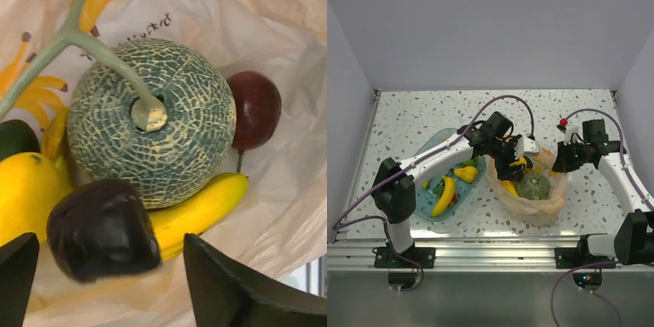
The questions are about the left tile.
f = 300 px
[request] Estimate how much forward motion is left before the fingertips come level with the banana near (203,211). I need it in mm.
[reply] 52 millimeters
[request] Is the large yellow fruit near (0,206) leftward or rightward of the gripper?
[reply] Left
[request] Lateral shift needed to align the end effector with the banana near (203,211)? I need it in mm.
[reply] Right 64 millimeters
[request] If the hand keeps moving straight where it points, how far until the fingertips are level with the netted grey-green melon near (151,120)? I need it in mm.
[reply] 65 millimeters
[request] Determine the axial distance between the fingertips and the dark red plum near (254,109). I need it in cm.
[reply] 12.1 centimeters
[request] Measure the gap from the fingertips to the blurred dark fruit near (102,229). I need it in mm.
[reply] 32 millimeters
